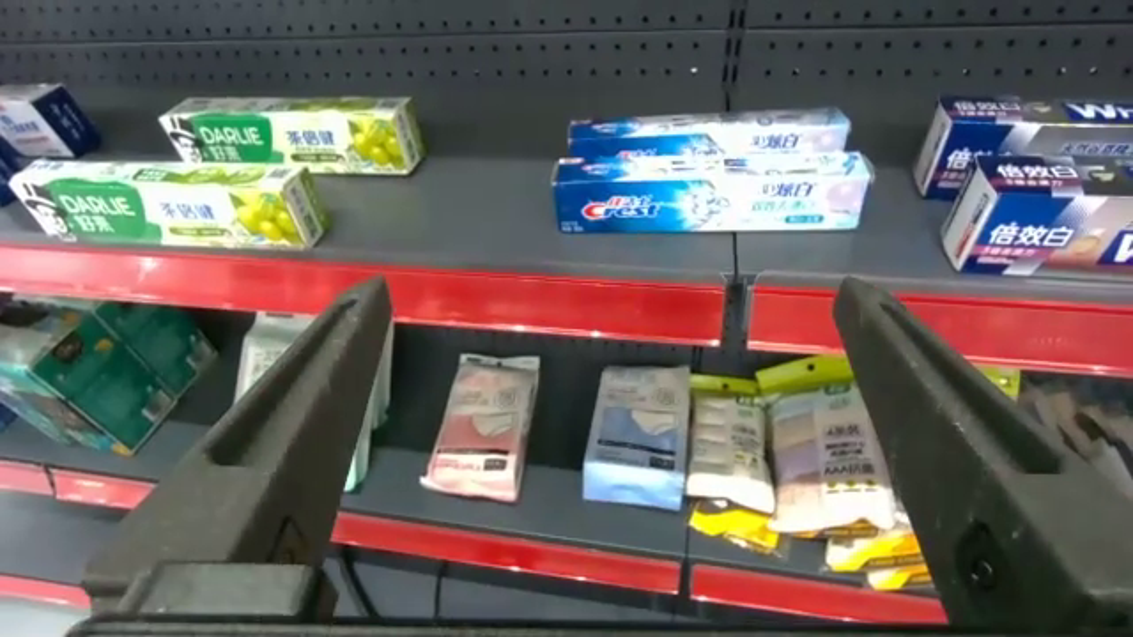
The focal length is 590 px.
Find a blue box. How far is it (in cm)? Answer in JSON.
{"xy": [792, 191], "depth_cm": 37.1}
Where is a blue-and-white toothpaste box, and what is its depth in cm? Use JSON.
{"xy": [45, 124], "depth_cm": 52.9}
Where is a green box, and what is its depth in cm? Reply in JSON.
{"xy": [80, 388], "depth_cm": 73.8}
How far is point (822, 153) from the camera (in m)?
0.380
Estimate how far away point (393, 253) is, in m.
0.398
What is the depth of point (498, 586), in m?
1.006
